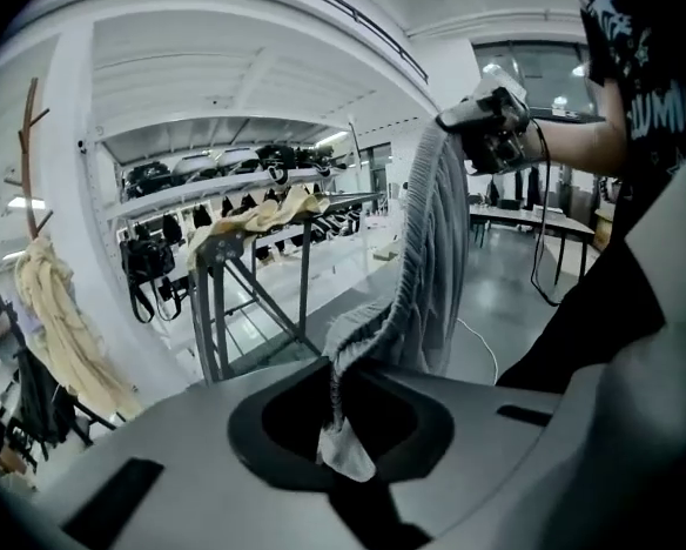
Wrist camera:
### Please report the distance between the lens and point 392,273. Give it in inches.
roughly 81.6 in

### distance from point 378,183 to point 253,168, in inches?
roughly 188.1 in

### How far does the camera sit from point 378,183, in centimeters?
roughly 493.2 cm

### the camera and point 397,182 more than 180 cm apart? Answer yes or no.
yes

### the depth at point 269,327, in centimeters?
roughly 138.5 cm

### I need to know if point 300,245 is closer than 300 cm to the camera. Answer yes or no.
yes

